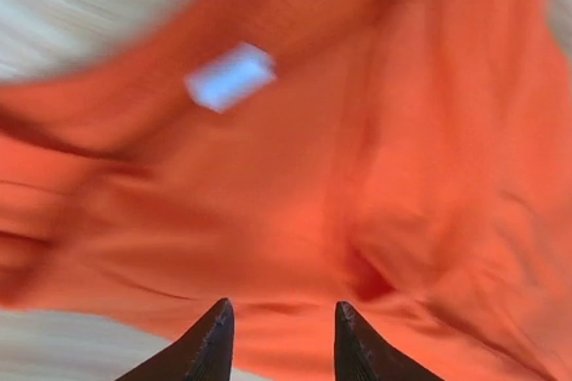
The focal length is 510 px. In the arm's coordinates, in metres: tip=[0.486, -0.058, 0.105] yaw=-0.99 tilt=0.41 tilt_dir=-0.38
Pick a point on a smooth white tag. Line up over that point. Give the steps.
Smooth white tag: at (238, 73)
Where the gripper would land: (214, 174)
Error right in the picture ≈ 0.013 m
Error up in the picture ≈ 0.040 m
Picture right, in the arm's axes = (cos(yaw), sin(yaw)) = (cos(-0.99), sin(-0.99)) = (0.549, -0.836)
Picture up, in the arm's axes = (-sin(yaw), cos(yaw)) = (0.836, 0.549)
Move = error right × picture right + error up × picture up = 0.013 × (0.549, -0.836) + 0.040 × (0.836, 0.549) = (0.041, 0.011) m
Goal = tip + move = (0.486, -0.058) + (0.041, 0.011) = (0.527, -0.047) m
Distance to move = √(0.041² + 0.011²) = 0.042 m
Lined up to begin with (within 0.02 m)? 0.042 ≥ 0.02, so no
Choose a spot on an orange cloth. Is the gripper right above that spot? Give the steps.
Orange cloth: at (412, 177)
Where the gripper would land: (214, 174)
Error right in the picture ≈ 0.096 m
Error up in the picture ≈ -0.016 m
Picture right, in the arm's axes = (cos(yaw), sin(yaw)) = (cos(-0.99), sin(-0.99)) = (0.549, -0.836)
Picture up, in the arm's axes = (-sin(yaw), cos(yaw)) = (0.836, 0.549)
Move = error right × picture right + error up × picture up = 0.096 × (0.549, -0.836) + (-0.016) × (0.836, 0.549) = (0.039, -0.089) m
Goal = tip + move = (0.486, -0.058) + (0.039, -0.089) = (0.525, -0.147) m
Distance to move = √(0.039² + (-0.089)²) = 0.097 m
Lined up (within 0.02 m)? 0.097 ≥ 0.02, so no
